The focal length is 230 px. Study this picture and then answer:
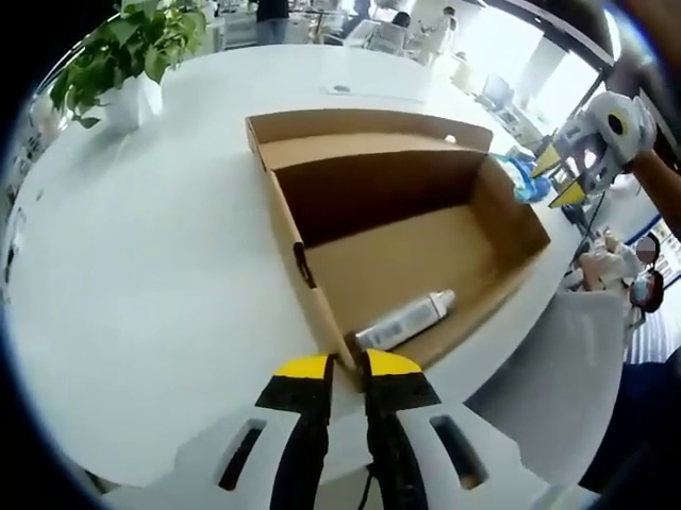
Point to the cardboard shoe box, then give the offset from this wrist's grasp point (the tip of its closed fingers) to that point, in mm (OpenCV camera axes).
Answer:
(319, 308), offset (-13, -22, -12)

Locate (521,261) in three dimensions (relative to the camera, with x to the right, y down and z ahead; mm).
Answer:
(236, 12, 241)

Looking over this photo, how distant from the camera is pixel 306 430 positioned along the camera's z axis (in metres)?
0.05

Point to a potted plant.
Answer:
(118, 58)

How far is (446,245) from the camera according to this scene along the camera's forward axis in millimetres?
263

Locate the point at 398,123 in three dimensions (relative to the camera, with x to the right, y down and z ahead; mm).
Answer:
(82, -216, 326)

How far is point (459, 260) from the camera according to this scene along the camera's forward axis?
0.26 metres

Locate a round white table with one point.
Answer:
[138,276]

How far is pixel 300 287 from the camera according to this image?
203 mm

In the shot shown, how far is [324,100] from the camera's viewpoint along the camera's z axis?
0.38 metres

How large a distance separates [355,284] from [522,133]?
9.240 ft

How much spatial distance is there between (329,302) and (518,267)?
24.1 cm

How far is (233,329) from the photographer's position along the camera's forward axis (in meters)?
0.17

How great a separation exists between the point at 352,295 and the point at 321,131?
9.12 inches

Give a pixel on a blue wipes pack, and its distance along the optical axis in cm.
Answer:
(529, 179), 38.6 cm

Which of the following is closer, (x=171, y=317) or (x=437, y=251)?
(x=171, y=317)

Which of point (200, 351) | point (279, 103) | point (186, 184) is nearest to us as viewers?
point (200, 351)

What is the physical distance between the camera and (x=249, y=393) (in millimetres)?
149

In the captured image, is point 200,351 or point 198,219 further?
point 198,219

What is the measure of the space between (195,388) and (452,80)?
5.27m

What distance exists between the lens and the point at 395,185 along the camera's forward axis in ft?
0.74

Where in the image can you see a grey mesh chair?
(553, 393)
